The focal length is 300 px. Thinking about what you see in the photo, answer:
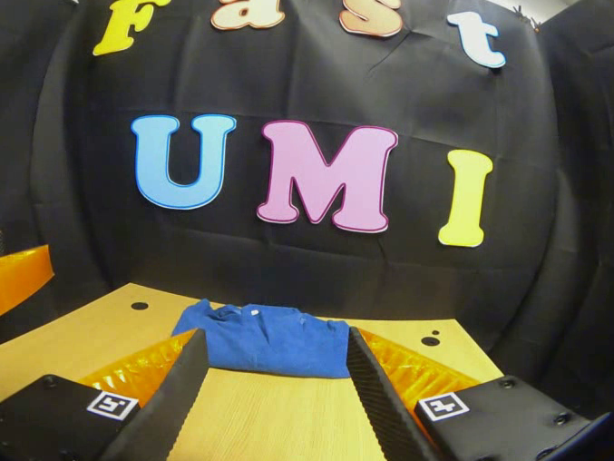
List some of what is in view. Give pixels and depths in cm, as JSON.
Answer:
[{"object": "wooden table", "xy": [75, 341], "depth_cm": 46.3}]

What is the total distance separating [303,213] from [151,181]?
17.84 inches

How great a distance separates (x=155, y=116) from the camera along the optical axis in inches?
27.22

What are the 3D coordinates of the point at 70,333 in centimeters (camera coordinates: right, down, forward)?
(-55.5, 30.2, 48.4)

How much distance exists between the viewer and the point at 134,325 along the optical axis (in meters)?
0.614

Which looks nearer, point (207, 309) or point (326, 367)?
point (326, 367)

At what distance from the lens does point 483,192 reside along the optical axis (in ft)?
2.401

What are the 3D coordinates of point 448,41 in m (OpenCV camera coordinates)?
(0.464, -0.642, 0.636)

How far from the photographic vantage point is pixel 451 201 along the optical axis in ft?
2.418

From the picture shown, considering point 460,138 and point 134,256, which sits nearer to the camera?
point 460,138

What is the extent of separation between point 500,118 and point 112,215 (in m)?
1.275

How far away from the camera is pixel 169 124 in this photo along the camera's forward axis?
0.698 m

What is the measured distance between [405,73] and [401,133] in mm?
206

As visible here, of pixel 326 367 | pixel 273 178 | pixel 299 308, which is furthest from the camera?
pixel 299 308

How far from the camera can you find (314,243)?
2.565ft

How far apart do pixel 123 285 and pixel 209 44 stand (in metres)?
0.955

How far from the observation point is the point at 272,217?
0.766 meters

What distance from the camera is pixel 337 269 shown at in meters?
0.800
